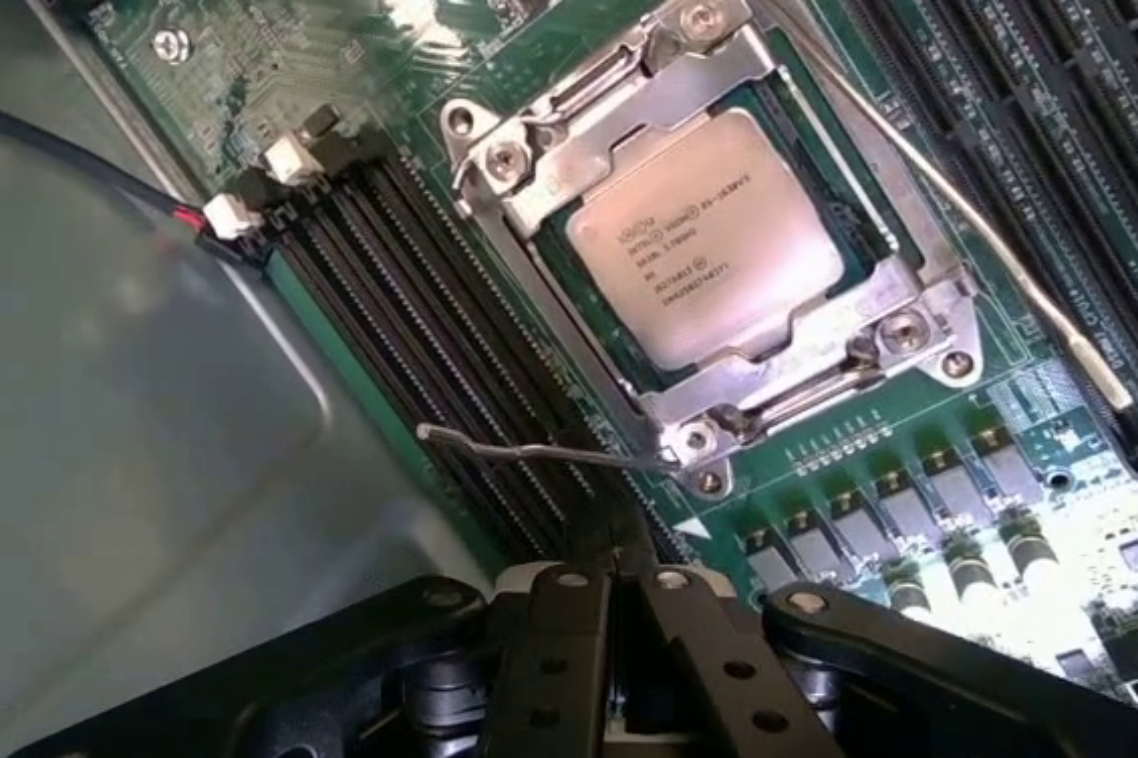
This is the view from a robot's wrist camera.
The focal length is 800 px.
Input: Is the processor socket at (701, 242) too wide to grasp if the fingers open to 2 cm? Answer in JSON.
Output: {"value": true}
Input: Given the location of the motherboard at (639, 138), what camera-frame translation (left/right, up/down, forward/back) would bring the processor socket at (701, 242) to it? [centimetres] Count right and down and forward as positive. Answer in JSON.
Output: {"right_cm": -1.2, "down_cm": -2.0, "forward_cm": -0.1}
